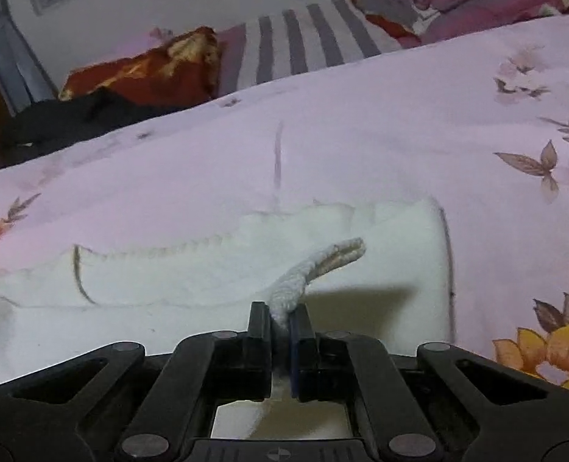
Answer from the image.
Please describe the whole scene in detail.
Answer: A piece of white fabric lies on a pale pinkish surface decorated with a floral pattern, and part of it is raised in a fold near a black gripper. The gripper's dark fingers reach in from the bottom of the view. In the background there are other fabrics, including a grey striped one, a black one and a reddish-orange one.
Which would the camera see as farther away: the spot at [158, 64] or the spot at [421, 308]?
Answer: For the spot at [158, 64] versus the spot at [421, 308], the deeper object is the spot at [158, 64].
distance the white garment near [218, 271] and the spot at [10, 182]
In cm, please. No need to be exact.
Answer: The direct distance between the white garment near [218, 271] and the spot at [10, 182] works out to 38 centimetres.
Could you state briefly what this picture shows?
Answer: The picture shows a black gripper at a raised fold of white cloth lying on a pale, floral-patterned surface.
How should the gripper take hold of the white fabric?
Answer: Gently pinch a raised fold.
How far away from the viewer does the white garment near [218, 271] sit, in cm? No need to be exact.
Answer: Relative to the camera, the white garment near [218, 271] sits at a depth of 30 centimetres.
